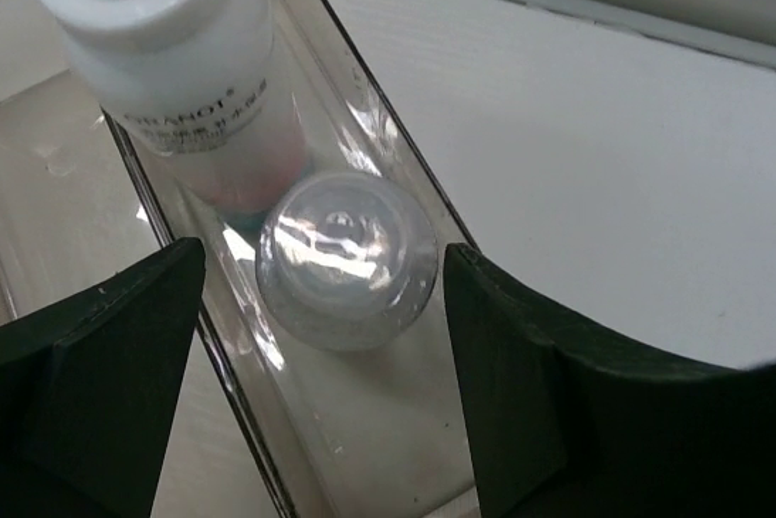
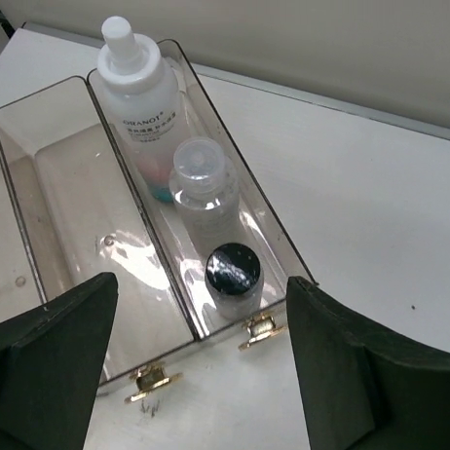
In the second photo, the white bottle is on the left.
